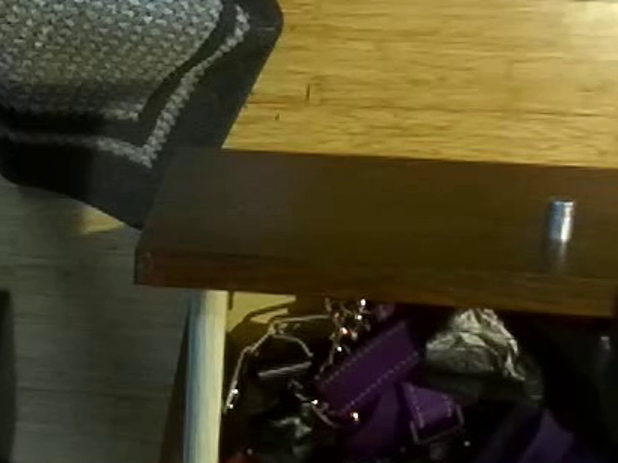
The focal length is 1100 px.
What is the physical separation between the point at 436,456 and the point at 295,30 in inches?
34.11

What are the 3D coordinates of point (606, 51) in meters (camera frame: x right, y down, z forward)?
(0.356, -0.222, 1.442)

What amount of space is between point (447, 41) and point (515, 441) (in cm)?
87.2

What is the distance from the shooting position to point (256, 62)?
1.416 m

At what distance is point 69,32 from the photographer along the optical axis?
1.192 meters

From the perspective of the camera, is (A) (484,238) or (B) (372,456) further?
(B) (372,456)

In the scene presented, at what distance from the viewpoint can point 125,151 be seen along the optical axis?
142.0 cm

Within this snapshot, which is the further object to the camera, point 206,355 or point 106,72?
point 106,72

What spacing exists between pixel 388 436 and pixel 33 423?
1.067m

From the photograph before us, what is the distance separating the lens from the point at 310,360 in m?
0.637

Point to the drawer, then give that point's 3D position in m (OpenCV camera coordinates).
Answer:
(484, 233), at (0.077, 0.001, 0.522)

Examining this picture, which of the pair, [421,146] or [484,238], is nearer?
[484,238]

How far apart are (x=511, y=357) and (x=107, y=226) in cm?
96.8

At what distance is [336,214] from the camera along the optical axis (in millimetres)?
537

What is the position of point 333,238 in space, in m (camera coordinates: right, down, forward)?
(0.009, 0.003, 0.497)

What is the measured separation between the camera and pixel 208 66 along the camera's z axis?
139.8 centimetres

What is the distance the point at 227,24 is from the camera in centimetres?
135.3

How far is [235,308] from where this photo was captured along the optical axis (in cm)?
64.1
